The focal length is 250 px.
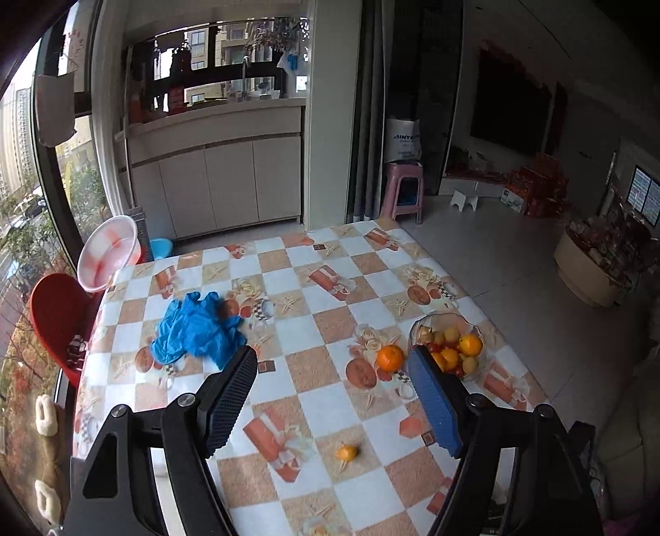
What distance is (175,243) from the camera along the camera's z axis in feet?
4.811

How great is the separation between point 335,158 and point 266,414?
141.5cm

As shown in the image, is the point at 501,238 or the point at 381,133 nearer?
the point at 381,133

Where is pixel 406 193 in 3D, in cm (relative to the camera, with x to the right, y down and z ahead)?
(53.5, -63.4, 170.6)

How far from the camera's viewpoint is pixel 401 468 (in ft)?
0.779

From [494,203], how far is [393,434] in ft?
10.268

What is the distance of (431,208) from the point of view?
211.8cm

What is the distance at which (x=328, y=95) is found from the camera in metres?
1.102

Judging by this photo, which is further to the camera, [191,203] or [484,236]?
[484,236]

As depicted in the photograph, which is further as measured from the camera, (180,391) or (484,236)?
(484,236)

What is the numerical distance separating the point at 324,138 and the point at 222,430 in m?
1.478

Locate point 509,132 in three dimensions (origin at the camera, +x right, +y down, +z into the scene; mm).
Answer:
(2129, -1809, 2119)

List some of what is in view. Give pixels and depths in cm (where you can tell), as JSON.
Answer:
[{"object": "pink stool", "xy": [402, 191], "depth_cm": 168.1}, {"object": "small orange fruit", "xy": [347, 453], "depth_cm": 24.2}, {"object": "red chair", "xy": [62, 325]}, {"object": "clear glass bowl", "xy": [474, 330]}, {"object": "pink basin", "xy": [109, 257]}]

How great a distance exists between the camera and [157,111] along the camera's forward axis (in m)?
1.141

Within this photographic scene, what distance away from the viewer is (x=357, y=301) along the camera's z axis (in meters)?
0.450

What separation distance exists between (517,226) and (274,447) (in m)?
2.853

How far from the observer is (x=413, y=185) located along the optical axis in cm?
167.3

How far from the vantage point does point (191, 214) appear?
137.9 cm
